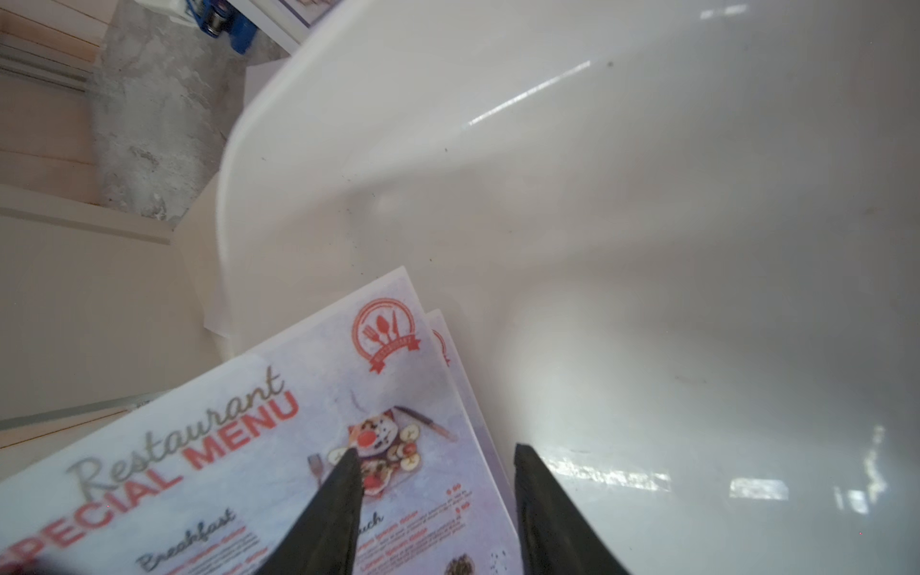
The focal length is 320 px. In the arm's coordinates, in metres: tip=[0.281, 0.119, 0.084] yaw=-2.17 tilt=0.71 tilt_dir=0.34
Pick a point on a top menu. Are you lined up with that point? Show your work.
Top menu: at (299, 423)
Going straight down, the gripper lands at: (524, 392)
Offset right in the picture ≈ -0.057 m
Offset up in the picture ≈ 0.001 m
Picture right, in the arm's axes = (cos(yaw), sin(yaw)) = (cos(-2.17), sin(-2.17)) = (-0.564, -0.826)
Picture up, in the arm's axes = (-sin(yaw), cos(yaw)) = (0.826, -0.564)
Move = offset right × picture right + offset up × picture up = -0.057 × (-0.564, -0.826) + 0.001 × (0.826, -0.564) = (0.033, 0.047) m
Target = tip + move = (0.281, 0.119) + (0.033, 0.047) = (0.314, 0.166) m
Length of the move = √(0.033² + 0.047²) = 0.057 m
Lined up (within 0.02 m)? 0.057 ≥ 0.02, so no
